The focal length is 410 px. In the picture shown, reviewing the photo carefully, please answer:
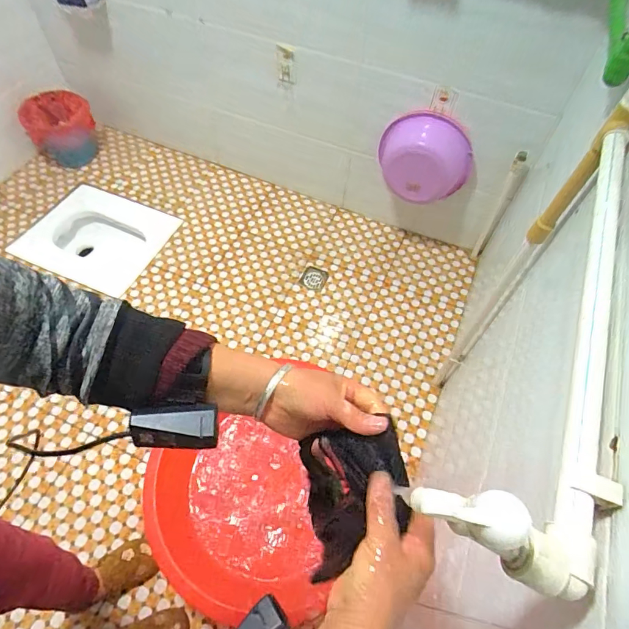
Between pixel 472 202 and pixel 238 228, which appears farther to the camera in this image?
pixel 238 228

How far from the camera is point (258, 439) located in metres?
1.179

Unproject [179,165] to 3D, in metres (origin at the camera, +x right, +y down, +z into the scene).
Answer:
(-0.590, -0.651, 1.793)

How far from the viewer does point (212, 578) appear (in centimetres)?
99.9

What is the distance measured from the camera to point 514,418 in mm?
1237

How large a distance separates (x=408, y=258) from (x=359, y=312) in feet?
1.045

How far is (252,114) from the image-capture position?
1556 mm

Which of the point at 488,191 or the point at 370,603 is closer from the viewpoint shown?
the point at 370,603

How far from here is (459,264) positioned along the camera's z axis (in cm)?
154.6

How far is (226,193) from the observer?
1.739 metres

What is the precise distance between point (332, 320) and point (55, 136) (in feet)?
4.598

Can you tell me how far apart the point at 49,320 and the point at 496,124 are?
1.271m

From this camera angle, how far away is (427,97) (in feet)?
3.982

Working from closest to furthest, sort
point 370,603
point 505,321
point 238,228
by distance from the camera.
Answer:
point 370,603 → point 505,321 → point 238,228

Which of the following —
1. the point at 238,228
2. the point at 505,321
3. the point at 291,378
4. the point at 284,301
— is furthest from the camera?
the point at 238,228

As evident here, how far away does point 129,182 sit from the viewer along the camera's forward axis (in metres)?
1.766

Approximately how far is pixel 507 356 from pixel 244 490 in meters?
0.892

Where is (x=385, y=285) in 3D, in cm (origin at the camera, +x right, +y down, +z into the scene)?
(26.1, -10.7, 152.3)

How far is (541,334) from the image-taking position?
1.283 metres

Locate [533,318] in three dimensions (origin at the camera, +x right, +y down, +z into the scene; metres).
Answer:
(0.696, 0.013, 1.306)

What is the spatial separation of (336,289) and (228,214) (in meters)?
0.546

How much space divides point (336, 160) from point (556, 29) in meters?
0.726

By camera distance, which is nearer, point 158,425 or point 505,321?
point 158,425
